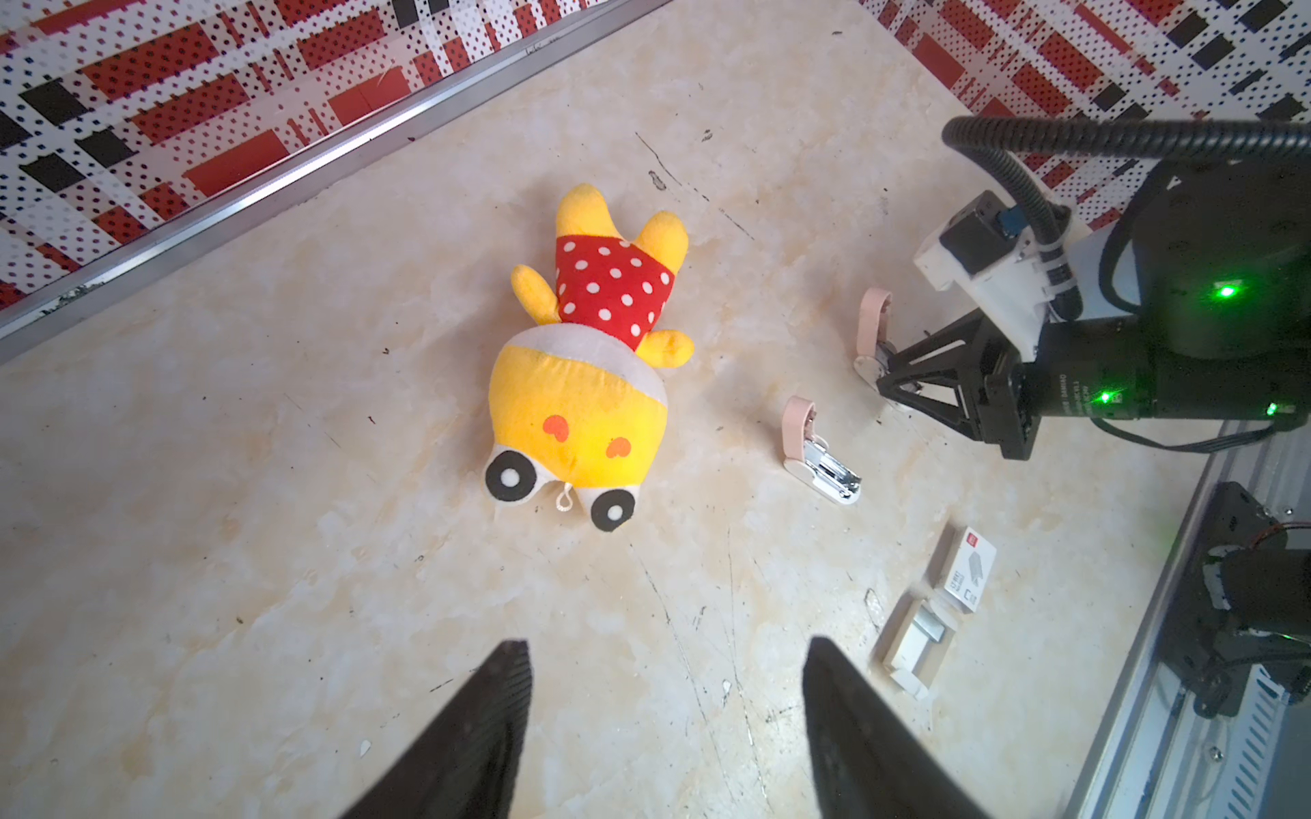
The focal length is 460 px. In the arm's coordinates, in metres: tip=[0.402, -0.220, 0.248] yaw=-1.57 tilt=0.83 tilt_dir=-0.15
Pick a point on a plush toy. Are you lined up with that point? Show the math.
Plush toy: pixel (580, 405)
Spot straight below the gripper: (601, 611)
Error right in the image ≈ -0.021 m
Error up in the image ≈ 0.108 m
Image right, in the arm's axes = (cos(yaw), sin(yaw)) = (cos(-1.57), sin(-1.57)) = (0.001, -1.000)
Image up, in the arm's axes = (-sin(yaw), cos(yaw)) = (1.000, 0.001)
Move = error right × image right + error up × image up = -0.021 × (0.001, -1.000) + 0.108 × (1.000, 0.001) = (0.108, 0.021) m
New position = tip + move = (0.402, -0.220) + (0.108, 0.021) = (0.510, -0.199) m
Distance to move = √(0.108² + 0.021²) = 0.110 m
Lined up (within 0.02 m)? 0.110 ≥ 0.02, so no
